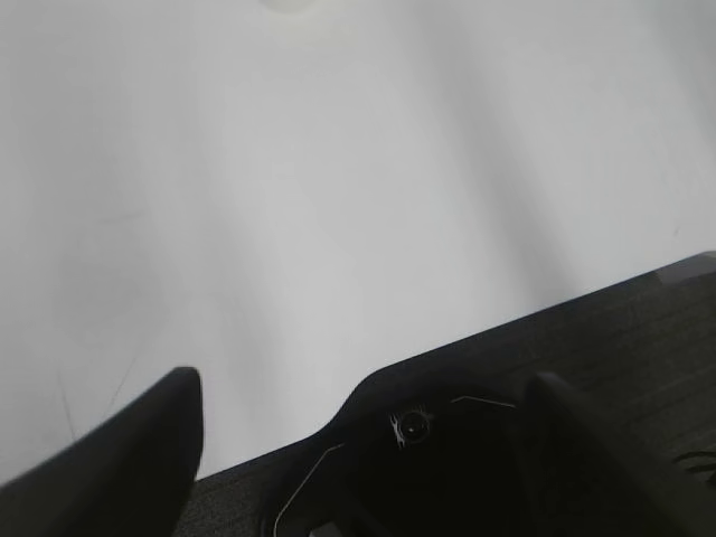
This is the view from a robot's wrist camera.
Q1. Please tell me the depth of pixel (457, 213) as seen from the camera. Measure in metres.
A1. 0.412 metres

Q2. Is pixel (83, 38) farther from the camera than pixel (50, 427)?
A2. yes

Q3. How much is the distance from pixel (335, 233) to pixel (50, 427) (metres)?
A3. 0.209 metres

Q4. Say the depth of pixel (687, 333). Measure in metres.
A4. 1.272 metres

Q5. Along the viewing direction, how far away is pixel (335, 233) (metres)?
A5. 0.388 metres

